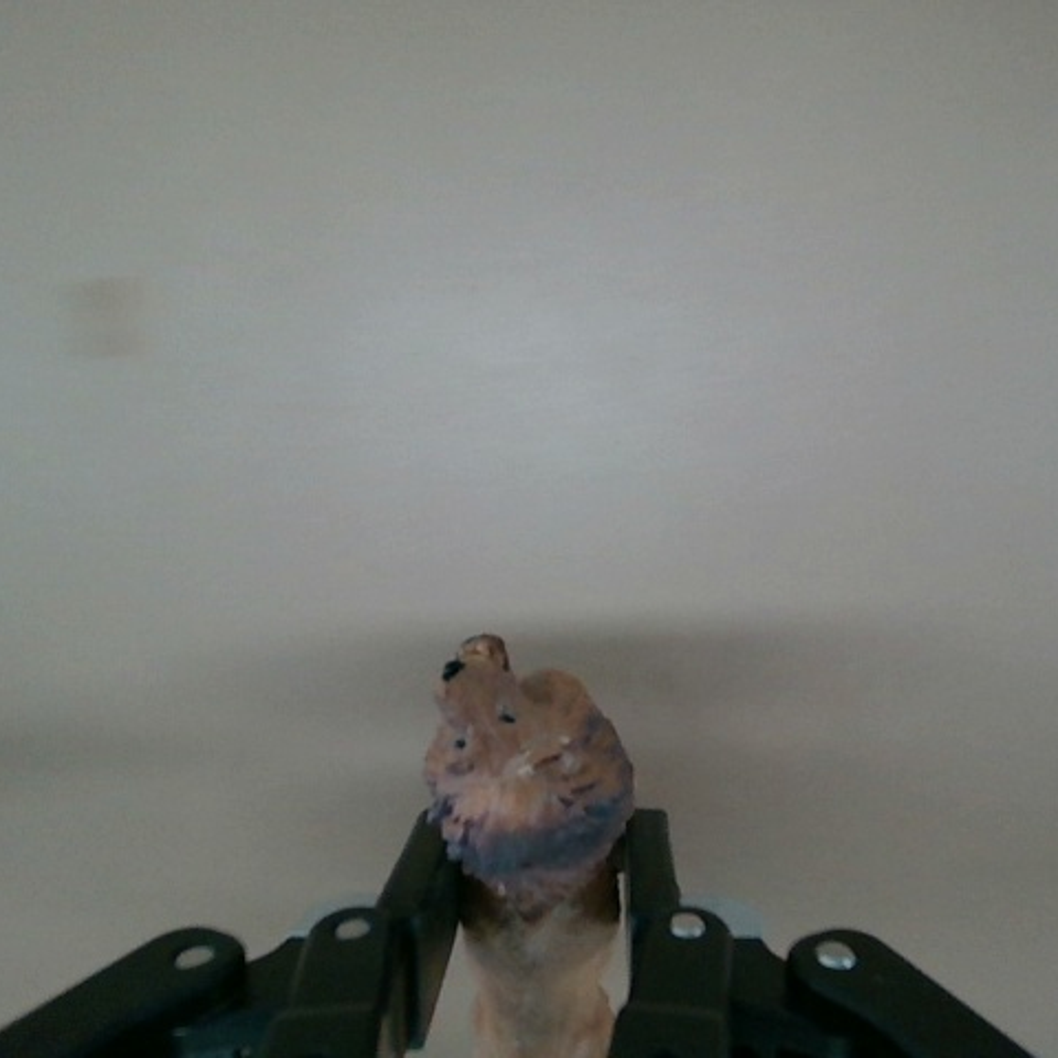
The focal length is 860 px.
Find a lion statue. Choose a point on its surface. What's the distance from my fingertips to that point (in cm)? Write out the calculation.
Where the fingertips would meet: pixel (539, 861), depth: about 16.4 cm
Lion statue: pixel (527, 803), depth: about 12.8 cm
Forward = object depth - fingertip depth = 12.8 - 16.4 = -3.6 cm
Right of the fingertips: about 0.1 cm
Down from the fingertips: about -2.3 cm
Straight-line distance = sqrt(forward^2 + right^2 + down^2) = sqrt((-3.6)^2 + 0.1^2 + (-2.3)^2) = 4.3 cm
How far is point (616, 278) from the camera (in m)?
0.325
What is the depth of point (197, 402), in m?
0.323
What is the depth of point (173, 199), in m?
0.319
